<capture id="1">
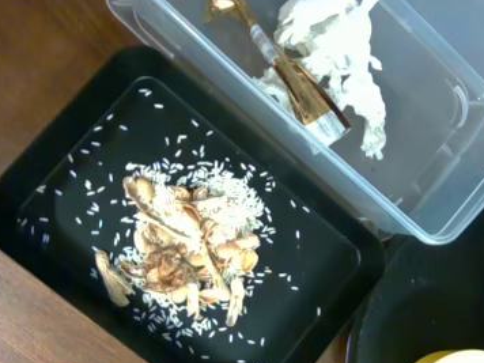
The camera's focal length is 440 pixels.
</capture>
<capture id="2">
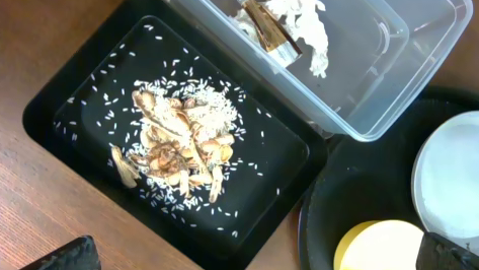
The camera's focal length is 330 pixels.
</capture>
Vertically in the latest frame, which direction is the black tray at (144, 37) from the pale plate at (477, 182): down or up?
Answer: Up
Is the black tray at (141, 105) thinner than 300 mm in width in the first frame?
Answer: Yes
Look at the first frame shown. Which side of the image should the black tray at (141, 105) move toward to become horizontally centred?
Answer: Right
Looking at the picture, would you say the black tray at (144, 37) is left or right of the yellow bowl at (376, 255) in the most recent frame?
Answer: Left
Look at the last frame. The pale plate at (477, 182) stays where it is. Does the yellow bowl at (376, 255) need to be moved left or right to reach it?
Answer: Right
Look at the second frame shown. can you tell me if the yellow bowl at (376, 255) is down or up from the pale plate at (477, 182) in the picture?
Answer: Down
